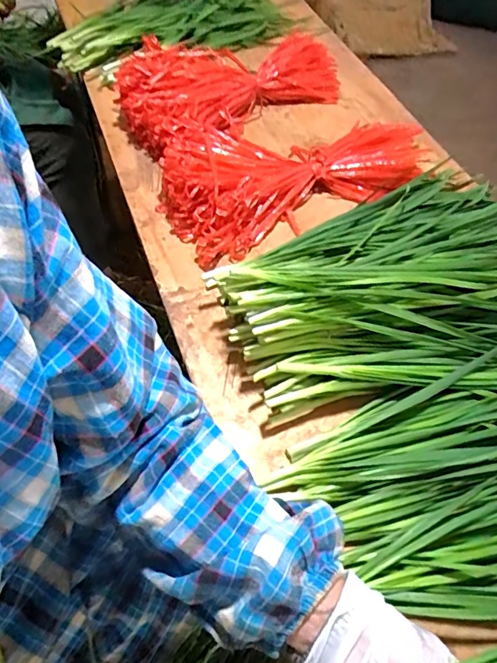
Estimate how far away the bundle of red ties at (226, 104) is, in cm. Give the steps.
Opposite edges: (120, 116), (328, 50)
Real size: about 31.7 cm
Size in pixels = sqrt((328 - 120)^2 + (116 - 50)^2) = 218 px
Focal length: about 470 px
Distance from the camera = focal length * real size / size in pixels = 470 * 31.7 / 218 = 68.3 cm
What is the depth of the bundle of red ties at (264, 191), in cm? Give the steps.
Opposite edges: (160, 169), (422, 171)
Real size: about 34.0 cm
Size in pixels = sqrt((422 - 160)^2 + (171 - 169)^2) = 262 px
Distance from the camera = focal length * real size / size in pixels = 470 * 34.0 / 262 = 61.0 cm
